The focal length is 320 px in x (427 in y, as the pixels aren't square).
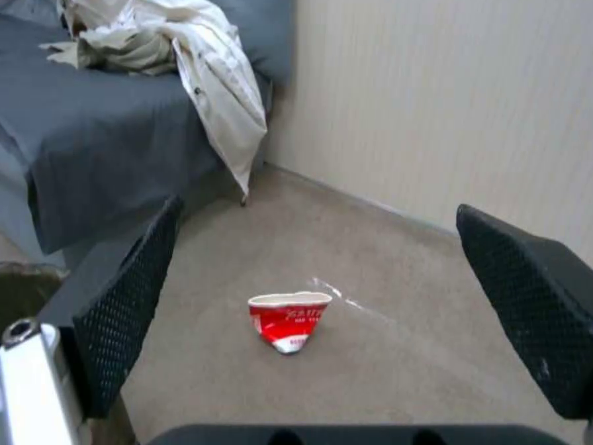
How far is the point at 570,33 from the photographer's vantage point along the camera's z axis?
0.763 m

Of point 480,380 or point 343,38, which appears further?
point 343,38

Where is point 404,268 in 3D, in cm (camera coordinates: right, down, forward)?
(28.6, 9.3, 86.5)

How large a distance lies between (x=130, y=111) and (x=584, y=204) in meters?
1.119

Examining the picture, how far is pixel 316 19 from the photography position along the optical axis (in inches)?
40.44

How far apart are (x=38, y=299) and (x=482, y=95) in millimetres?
1000

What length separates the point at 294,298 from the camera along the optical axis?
603 millimetres

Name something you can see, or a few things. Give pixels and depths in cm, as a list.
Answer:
- cup (288, 317): 61.1 cm

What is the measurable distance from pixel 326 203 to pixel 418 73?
403 millimetres

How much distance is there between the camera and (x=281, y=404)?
543mm

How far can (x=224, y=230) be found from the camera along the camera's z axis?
90.9cm

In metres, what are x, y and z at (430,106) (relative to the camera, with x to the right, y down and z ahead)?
(0.392, -0.253, 0.947)

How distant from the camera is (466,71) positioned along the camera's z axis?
0.880 meters

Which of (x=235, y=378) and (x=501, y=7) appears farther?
(x=501, y=7)

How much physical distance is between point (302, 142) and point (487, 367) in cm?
77.2

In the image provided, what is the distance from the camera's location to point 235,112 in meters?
0.864

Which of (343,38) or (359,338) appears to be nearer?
(359,338)

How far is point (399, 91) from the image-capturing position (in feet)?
3.195
